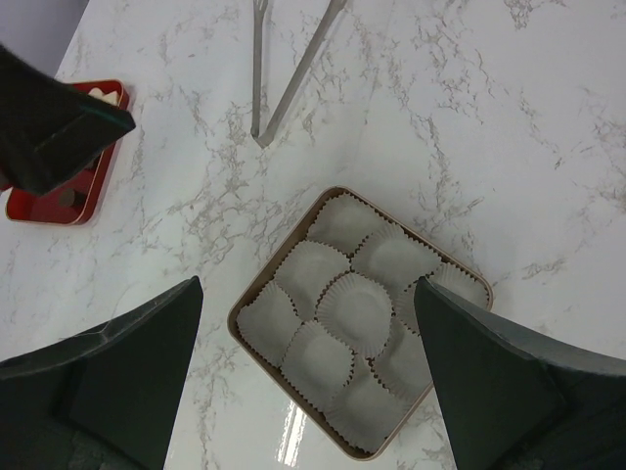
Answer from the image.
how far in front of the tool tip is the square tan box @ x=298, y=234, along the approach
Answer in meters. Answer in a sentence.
That'd be 0.176 m.
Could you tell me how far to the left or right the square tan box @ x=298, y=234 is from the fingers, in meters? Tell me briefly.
0.010 m left.
